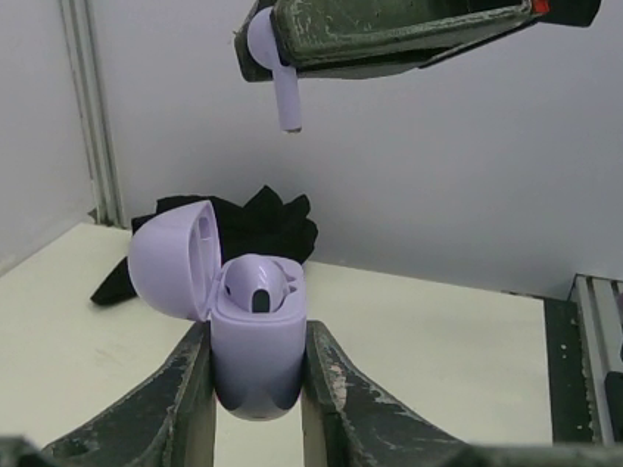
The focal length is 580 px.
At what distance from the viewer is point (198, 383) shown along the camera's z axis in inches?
3.97

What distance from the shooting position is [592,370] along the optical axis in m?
0.622

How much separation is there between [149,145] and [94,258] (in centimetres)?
20.5

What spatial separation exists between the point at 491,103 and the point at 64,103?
610 mm

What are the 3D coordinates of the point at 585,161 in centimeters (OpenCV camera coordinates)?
(33.5, -8.8, 73.2)

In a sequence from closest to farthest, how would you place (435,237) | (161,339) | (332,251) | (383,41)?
(383,41) < (161,339) < (435,237) < (332,251)

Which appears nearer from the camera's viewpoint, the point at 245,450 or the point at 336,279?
the point at 245,450

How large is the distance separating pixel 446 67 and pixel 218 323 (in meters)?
0.679

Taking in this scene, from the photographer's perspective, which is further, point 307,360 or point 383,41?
point 383,41

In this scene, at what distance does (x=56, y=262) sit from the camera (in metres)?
0.796

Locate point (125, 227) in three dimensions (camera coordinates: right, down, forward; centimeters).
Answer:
(-32.1, -1.0, 97.3)

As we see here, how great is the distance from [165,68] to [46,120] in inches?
7.53

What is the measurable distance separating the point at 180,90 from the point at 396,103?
1.038 ft

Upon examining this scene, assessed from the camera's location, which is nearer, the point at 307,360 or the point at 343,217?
the point at 307,360

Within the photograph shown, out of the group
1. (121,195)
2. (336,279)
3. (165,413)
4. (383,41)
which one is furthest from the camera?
(121,195)

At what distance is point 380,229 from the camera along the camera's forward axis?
847 millimetres

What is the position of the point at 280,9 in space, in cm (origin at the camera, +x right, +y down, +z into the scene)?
(-0.8, -5.5, 14.4)

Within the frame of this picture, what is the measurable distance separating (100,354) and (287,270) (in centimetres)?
56.1

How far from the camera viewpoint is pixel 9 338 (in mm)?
638

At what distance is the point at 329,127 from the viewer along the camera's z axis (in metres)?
0.803

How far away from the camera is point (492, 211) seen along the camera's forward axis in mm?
790

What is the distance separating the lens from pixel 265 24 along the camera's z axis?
0.149m

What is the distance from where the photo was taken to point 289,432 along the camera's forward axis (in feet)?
1.738
